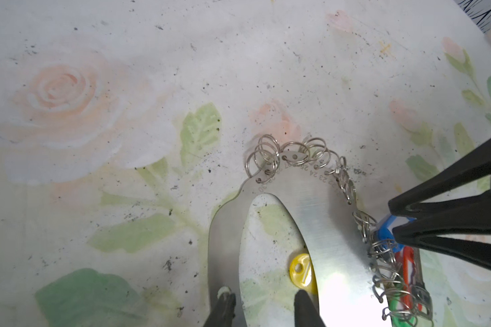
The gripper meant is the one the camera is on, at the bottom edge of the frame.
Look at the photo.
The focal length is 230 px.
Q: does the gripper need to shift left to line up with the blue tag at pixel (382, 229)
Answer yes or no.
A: No
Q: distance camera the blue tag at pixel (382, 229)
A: Roughly 18.7 centimeters
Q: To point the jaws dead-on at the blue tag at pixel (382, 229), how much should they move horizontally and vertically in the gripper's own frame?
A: Right by 10.0 centimeters; down by 3.3 centimeters
